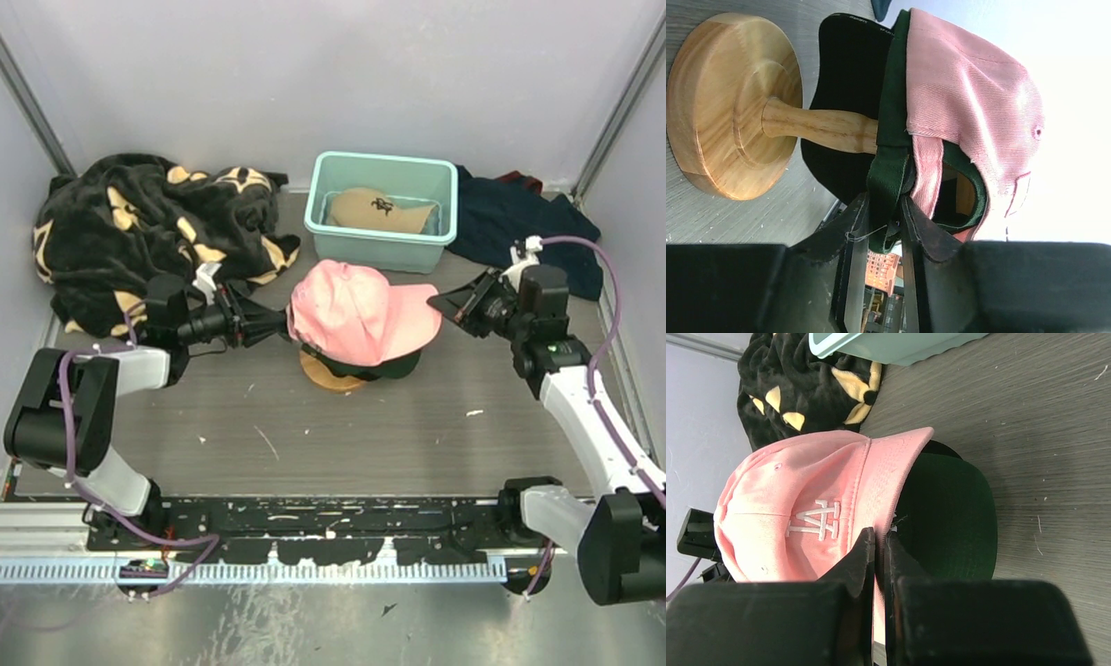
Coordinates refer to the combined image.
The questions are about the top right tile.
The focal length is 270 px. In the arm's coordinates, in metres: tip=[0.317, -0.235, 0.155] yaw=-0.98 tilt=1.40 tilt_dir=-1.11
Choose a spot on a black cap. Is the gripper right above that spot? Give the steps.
Black cap: pixel (843, 76)
Spot straight below the gripper: (884, 198)
Error right in the picture ≈ 0.120 m (measured in the arm's xy plane; from this camera angle, the point appears left of the landing spot)
Error up in the picture ≈ -0.023 m (measured in the arm's xy plane; from this camera angle, the point appears above the landing spot)
Picture right, in the arm's axes = (cos(yaw), sin(yaw)) = (cos(-0.98), sin(-0.98)) = (0.557, -0.830)
Picture up, in the arm's axes = (-sin(yaw), cos(yaw)) = (0.830, 0.557)
Move = error right × picture right + error up × picture up = 0.120 × (0.557, -0.830) + (-0.023) × (0.830, 0.557) = (0.048, -0.112) m
Target = tip + move = (0.317, -0.235) + (0.048, -0.112) = (0.365, -0.347) m
Length of the move = √(0.048² + (-0.112)²) = 0.122 m
Lined up (within 0.02 m)? 0.122 ≥ 0.02, so no
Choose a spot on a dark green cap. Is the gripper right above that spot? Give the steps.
Dark green cap: pixel (892, 90)
Spot straight below the gripper: (884, 198)
Error right in the picture ≈ 0.056 m
Error up in the picture ≈ 0.026 m
Picture right, in the arm's axes = (cos(yaw), sin(yaw)) = (cos(-0.98), sin(-0.98)) = (0.557, -0.830)
Picture up, in the arm's axes = (-sin(yaw), cos(yaw)) = (0.830, 0.557)
Move = error right × picture right + error up × picture up = 0.056 × (0.557, -0.830) + 0.026 × (0.830, 0.557) = (0.053, -0.032) m
Target = tip + move = (0.317, -0.235) + (0.053, -0.032) = (0.370, -0.267) m
Length of the move = √(0.053² + (-0.032)²) = 0.062 m
Lined up (within 0.02 m)? 0.062 ≥ 0.02, so no
